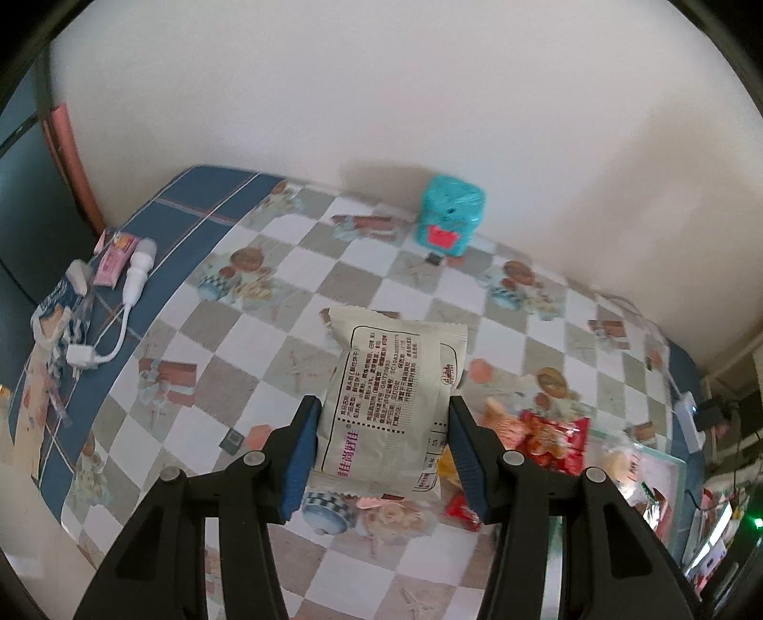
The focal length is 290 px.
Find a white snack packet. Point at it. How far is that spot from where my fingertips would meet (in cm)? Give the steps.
Where the fingertips would meet: at (379, 404), depth ~ 13.1 cm
White snack packet: at (382, 427), depth ~ 10.7 cm
Forward = object depth - fingertip depth = 10.7 - 13.1 = -2.4 cm
Right of the fingertips ~ 0.1 cm
Down from the fingertips ~ 0.3 cm
Total distance = sqrt(forward**2 + right**2 + down**2) = sqrt((-2.4)**2 + 0.1**2 + 0.3**2) = 2.4 cm
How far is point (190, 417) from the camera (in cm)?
24.8
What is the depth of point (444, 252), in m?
0.399
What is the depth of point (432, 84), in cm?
27.2
